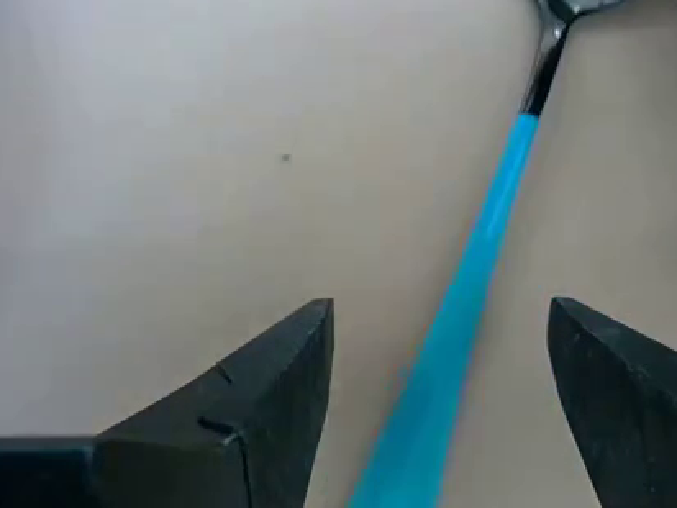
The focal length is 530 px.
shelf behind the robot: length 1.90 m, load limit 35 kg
How far back from point (238, 480) is point (499, 284) along the optical axis? (Unit: millimeters) A rough figure will do. 71 millimetres farther.
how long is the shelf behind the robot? 1.90 m
What's the depth to the spot located at (474, 266)? (Unit: millimeters) A rough figure will do. Looks like 127 millimetres.
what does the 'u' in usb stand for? universal
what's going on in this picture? a utensil with a coloured handle is lying on a pale surface between two dark gripper fingers, with its head cut off by the top edge.
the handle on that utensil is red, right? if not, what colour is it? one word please blue
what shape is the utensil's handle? long and narrow
